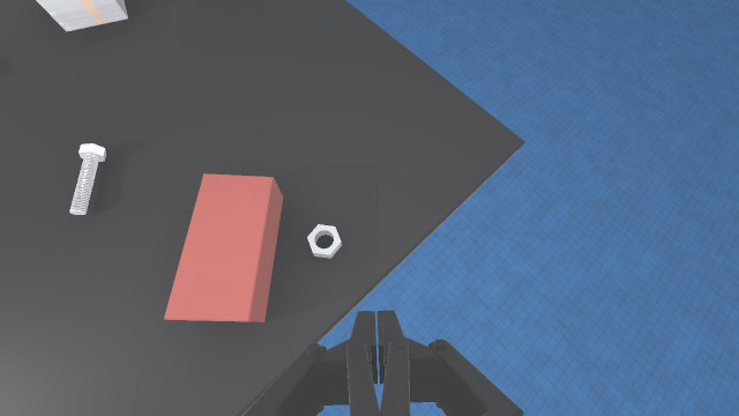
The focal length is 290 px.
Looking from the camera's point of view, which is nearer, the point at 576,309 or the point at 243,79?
the point at 243,79

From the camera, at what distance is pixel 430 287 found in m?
0.865

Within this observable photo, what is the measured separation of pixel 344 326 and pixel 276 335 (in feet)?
2.259

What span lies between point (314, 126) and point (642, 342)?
1.147 m

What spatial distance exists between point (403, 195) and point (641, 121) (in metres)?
1.496

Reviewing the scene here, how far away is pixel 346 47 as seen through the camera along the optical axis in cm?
26.5

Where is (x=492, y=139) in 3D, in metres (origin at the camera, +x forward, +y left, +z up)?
(0.236, -0.102, 0.057)

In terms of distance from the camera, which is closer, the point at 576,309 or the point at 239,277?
the point at 239,277

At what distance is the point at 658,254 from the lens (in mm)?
953

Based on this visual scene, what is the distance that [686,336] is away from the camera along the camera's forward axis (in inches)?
33.76

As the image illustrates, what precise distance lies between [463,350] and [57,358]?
2.765ft

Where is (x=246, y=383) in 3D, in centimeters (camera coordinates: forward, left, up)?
(16.0, 6.9, -9.8)

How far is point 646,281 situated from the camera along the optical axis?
915mm

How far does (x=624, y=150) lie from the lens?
1110mm

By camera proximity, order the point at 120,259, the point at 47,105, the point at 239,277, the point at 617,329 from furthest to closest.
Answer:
the point at 617,329, the point at 47,105, the point at 120,259, the point at 239,277

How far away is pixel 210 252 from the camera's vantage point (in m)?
0.156

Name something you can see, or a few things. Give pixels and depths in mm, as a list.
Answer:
- block [228, 251]: 157 mm
- nut [321, 232]: 190 mm
- bolt [87, 176]: 192 mm

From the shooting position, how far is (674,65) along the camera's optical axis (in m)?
1.318
